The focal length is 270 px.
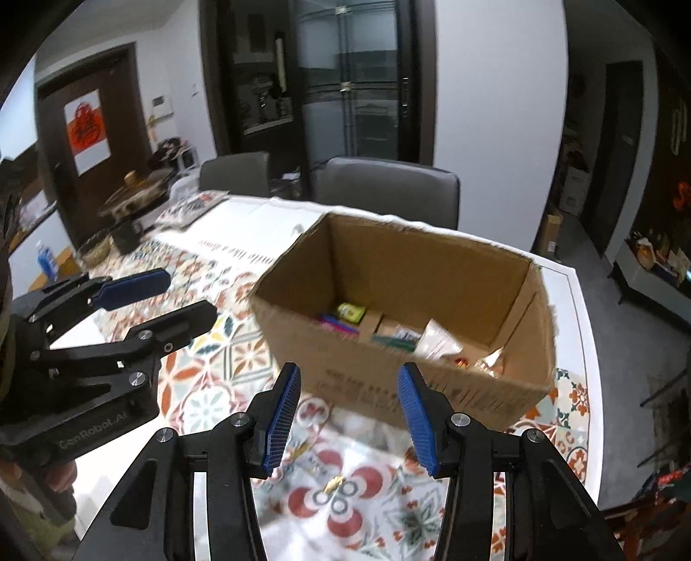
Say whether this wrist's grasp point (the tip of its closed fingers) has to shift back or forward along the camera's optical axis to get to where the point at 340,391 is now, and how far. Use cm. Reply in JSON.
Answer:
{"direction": "forward", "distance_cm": 11.0}

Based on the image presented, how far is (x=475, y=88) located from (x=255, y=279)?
3.857 feet

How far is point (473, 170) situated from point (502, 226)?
32.9cm

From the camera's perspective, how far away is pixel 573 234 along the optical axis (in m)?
1.98

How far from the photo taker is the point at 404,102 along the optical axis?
105.1cm

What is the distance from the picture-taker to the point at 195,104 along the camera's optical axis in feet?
4.48

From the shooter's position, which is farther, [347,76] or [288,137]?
[288,137]

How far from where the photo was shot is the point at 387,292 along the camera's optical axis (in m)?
0.33

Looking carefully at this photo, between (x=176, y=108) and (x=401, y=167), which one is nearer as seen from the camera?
(x=401, y=167)

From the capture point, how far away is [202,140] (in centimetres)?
159.7

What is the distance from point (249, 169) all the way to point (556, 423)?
1051 mm

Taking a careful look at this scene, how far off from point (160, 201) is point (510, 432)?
105.0cm

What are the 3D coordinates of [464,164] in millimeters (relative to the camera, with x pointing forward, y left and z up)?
(1071, -546, 632)

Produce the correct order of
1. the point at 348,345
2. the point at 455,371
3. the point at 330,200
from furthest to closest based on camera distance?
the point at 330,200 → the point at 348,345 → the point at 455,371

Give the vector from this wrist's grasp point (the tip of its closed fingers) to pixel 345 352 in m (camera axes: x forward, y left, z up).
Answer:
(0.052, 0.004, -0.001)

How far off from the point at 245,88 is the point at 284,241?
105.81 inches

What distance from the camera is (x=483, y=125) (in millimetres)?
895

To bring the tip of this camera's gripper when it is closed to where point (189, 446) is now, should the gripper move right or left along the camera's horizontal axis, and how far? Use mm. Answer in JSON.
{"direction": "left", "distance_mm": 53}

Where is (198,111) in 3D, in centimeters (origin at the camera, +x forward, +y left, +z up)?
(141.0, 114.3, 140.7)

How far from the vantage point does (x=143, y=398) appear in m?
0.07

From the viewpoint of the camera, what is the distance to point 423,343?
0.29m

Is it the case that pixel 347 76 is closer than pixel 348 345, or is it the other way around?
pixel 348 345

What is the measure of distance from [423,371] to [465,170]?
1246 mm

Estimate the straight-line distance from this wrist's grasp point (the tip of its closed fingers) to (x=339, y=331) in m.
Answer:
0.04

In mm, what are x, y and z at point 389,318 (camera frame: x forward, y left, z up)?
(359, -54, -28)

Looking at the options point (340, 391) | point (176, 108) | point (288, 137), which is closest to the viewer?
point (340, 391)

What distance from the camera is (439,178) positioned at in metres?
0.56
